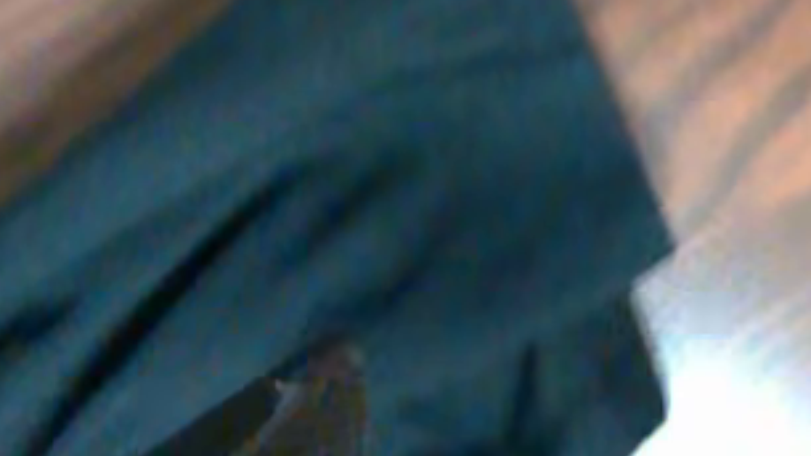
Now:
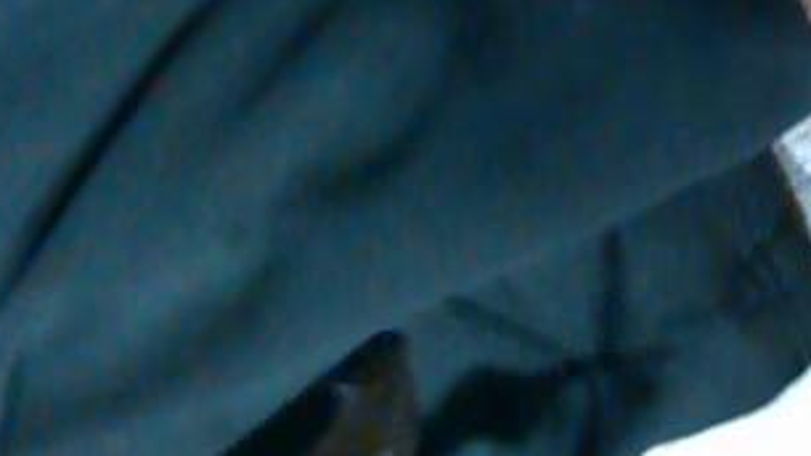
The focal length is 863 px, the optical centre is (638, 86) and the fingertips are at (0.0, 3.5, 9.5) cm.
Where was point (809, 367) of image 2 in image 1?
[648, 437]
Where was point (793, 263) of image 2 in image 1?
[641, 367]
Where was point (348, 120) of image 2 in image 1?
[365, 266]
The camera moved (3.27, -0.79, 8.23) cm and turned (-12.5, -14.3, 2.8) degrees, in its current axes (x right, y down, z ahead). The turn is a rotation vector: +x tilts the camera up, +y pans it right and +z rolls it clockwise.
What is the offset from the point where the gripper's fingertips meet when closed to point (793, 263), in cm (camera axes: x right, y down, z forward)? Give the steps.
Match in image 1: (641, 367)
Lens distortion: small
Corrected for the turn = (641, 367) rotated by (12.5, 14.3, -2.8) degrees = (866, 169)
Parallax in y = 169 − 263 = -94 px
Pixels from centre = 169 − 86 = 83 px
Depth = (focal length × move down − pixels from centre × move ahead) / parallax = (863 × (-0.79) − 83 × 8.23) / (-94) = (-681.77 − 683.09) / (-94) = -1364.86 / (-94) = 14.5 cm
Right of the camera = (x − centre x) × depth / focal length = (793 − 638) × 14.5 / 863 = 2.6 cm
Down from the camera = (y − centre y) × depth / focal length = (263 − 86) × 14.5 / 863 = 3.0 cm
Offset = (right, down, depth) − fingertips = (2.6, 3.0, 14.5) − (0.0, 3.5, 9.5) = (2.6, -0.5, 5.0) cm
Is that point where the fingertips would close? no
